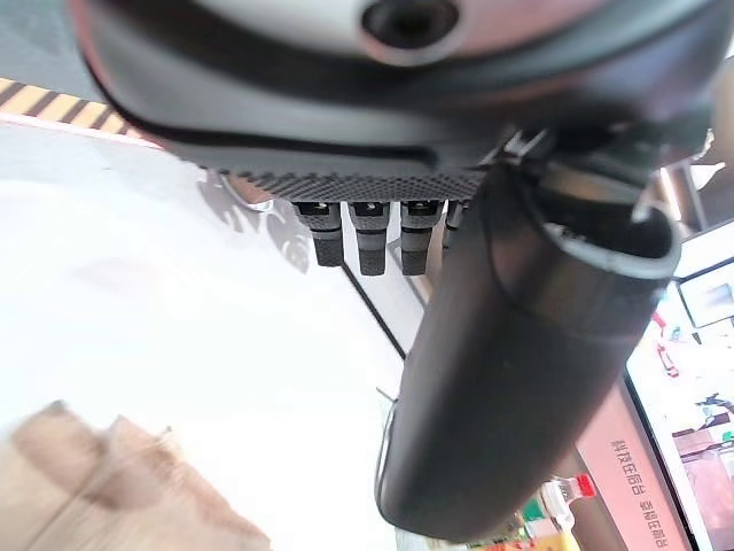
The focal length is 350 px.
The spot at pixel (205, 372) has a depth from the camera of 32.9 cm.
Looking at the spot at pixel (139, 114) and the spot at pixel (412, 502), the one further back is the spot at pixel (412, 502).
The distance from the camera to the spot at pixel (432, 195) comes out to 8.1 cm.
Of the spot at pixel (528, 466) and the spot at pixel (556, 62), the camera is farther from the spot at pixel (528, 466).
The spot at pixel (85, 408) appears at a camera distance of 23.8 cm.
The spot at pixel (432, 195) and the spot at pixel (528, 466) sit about 6.2 cm from each other.
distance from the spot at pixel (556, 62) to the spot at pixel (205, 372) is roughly 36.0 cm
